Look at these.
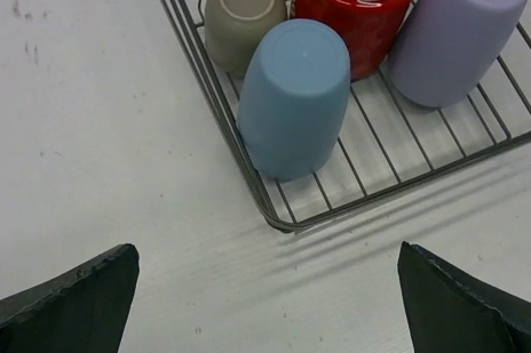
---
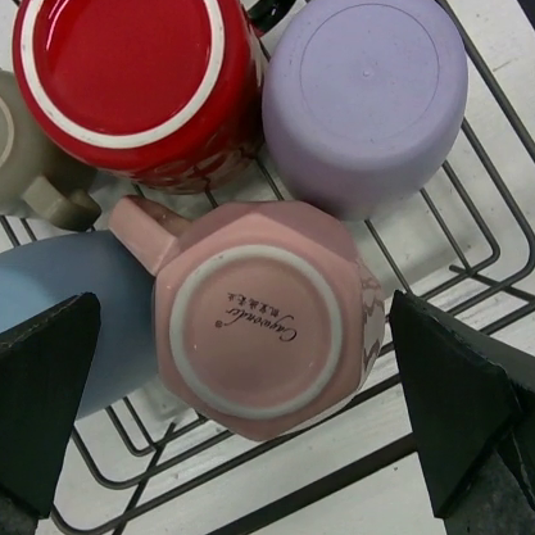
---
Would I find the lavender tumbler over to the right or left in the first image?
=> right
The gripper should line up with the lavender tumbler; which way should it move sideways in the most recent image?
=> right
